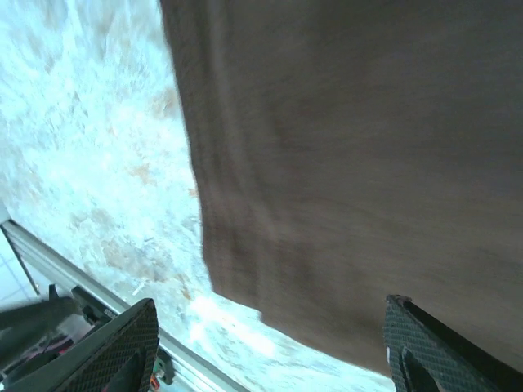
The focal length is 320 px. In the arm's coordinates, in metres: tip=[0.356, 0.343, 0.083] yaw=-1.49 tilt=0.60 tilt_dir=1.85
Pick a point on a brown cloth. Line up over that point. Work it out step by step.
Brown cloth: pixel (368, 163)
Where the gripper would land: (361, 196)
Offset right in the image ≈ 0.000 m
Offset up in the image ≈ 0.017 m
Image right, in the arm's axes = (cos(yaw), sin(yaw)) = (cos(-1.49), sin(-1.49)) = (0.081, -0.997)
Image up, in the arm's axes = (-sin(yaw), cos(yaw)) = (0.997, 0.081)
Move = offset right * image right + offset up * image up = 0.000 * (0.081, -0.997) + 0.017 * (0.997, 0.081) = (0.017, 0.001) m
New position = tip + move = (0.356, 0.343) + (0.017, 0.001) = (0.373, 0.344) m
Distance to move = sqrt(0.017^2 + 0.001^2) = 0.017 m
Already lined up (within 0.02 m)? 0.017 < 0.02, so yes
